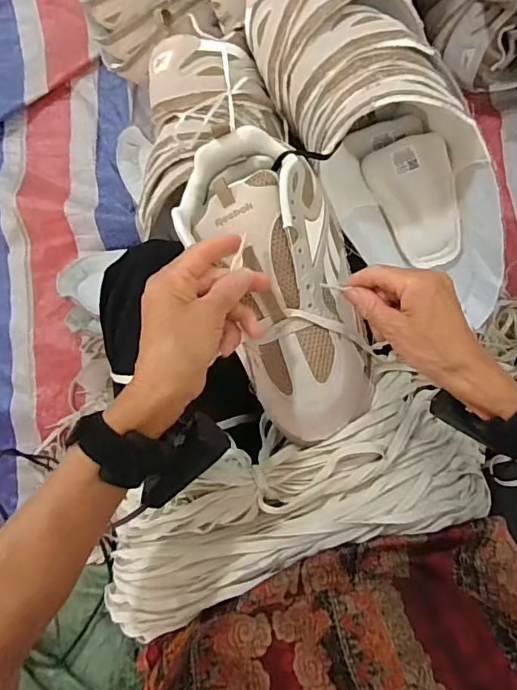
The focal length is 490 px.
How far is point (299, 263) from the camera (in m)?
0.377
